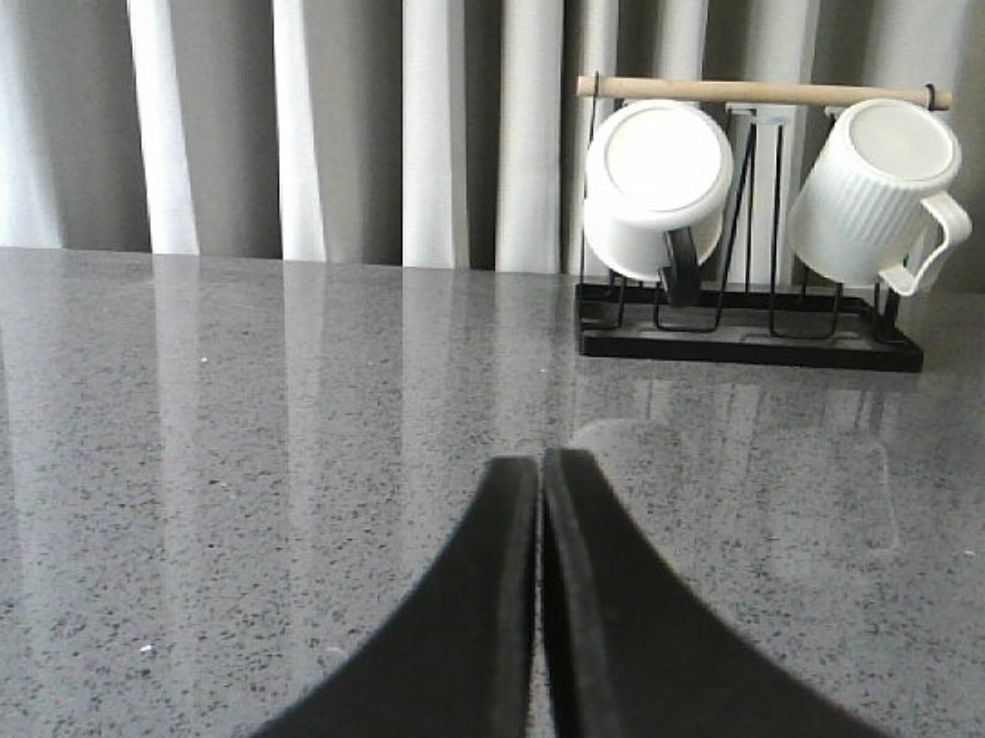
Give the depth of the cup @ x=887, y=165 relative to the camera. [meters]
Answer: Its depth is about 0.516 m.
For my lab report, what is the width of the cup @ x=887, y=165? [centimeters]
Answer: Roughly 9.5 cm.
